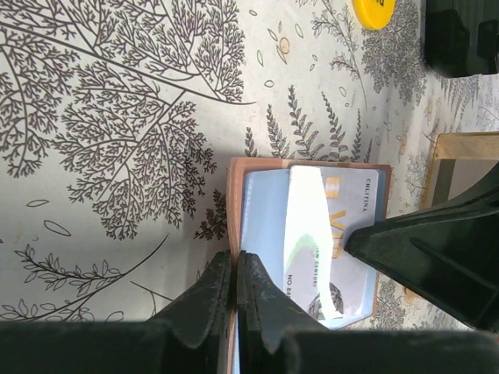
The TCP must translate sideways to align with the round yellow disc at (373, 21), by 82 millimetres to the right.
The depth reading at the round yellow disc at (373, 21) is 230 millimetres.
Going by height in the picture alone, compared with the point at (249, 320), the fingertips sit higher.
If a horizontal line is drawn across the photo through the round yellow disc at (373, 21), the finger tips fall below it.
